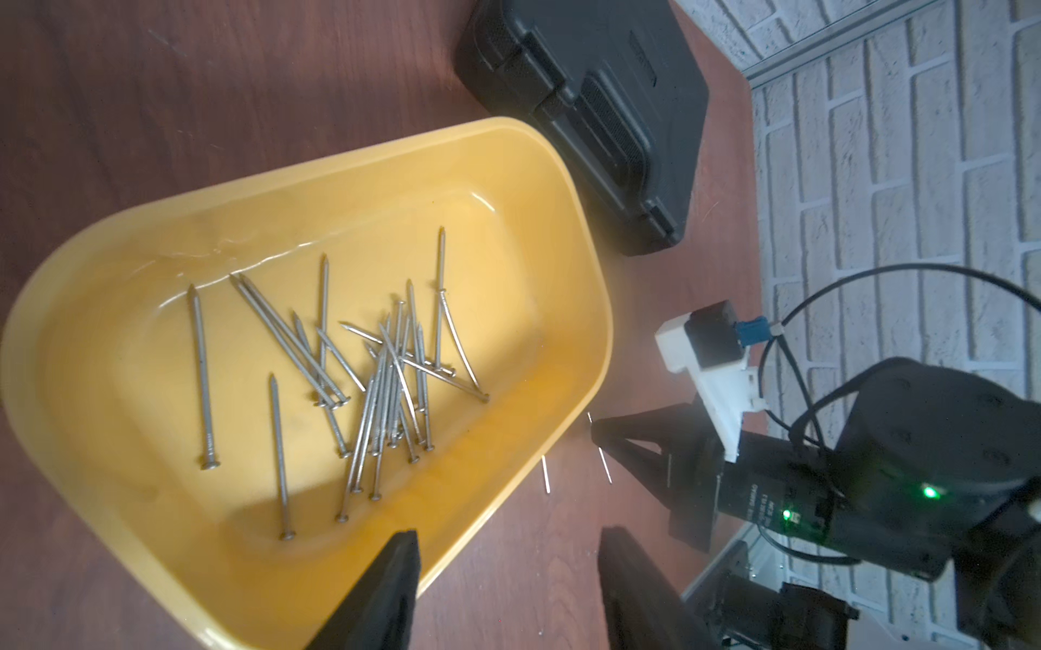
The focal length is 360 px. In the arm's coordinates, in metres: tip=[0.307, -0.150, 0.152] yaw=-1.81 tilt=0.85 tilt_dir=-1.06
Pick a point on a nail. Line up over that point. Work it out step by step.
Nail: pixel (211, 461)
Going straight down, the gripper lands at: (352, 449)
Error right in the image ≈ -0.059 m
Error up in the image ≈ 0.003 m
Image right, in the arm's axes = (cos(yaw), sin(yaw)) = (cos(-1.81), sin(-1.81)) = (-0.237, -0.972)
Image up, in the arm's axes = (-sin(yaw), cos(yaw)) = (0.972, -0.237)
Move = error right * image right + error up * image up = -0.059 * (-0.237, -0.972) + 0.003 * (0.972, -0.237) = (0.017, 0.057) m
Target = tip + move = (0.307, -0.150) + (0.017, 0.057) = (0.324, -0.093) m
Length of the move = sqrt(0.017^2 + 0.057^2) = 0.059 m
Lined up before moving (within 0.02 m)? 0.059 >= 0.02, so no
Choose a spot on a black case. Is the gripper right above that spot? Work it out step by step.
Black case: pixel (587, 69)
Going straight down, the gripper lands at: (352, 449)
Error right in the image ≈ 0.124 m
Error up in the image ≈ 0.227 m
Image right, in the arm's axes = (cos(yaw), sin(yaw)) = (cos(-1.81), sin(-1.81)) = (-0.237, -0.972)
Image up, in the arm's axes = (-sin(yaw), cos(yaw)) = (0.972, -0.237)
Move = error right * image right + error up * image up = 0.124 * (-0.237, -0.972) + 0.227 * (0.972, -0.237) = (0.191, -0.174) m
Target = tip + move = (0.307, -0.150) + (0.191, -0.174) = (0.498, -0.324) m
Length of the move = sqrt(0.191^2 + (-0.174)^2) = 0.258 m
Lined up (within 0.02 m)? 0.258 >= 0.02, so no
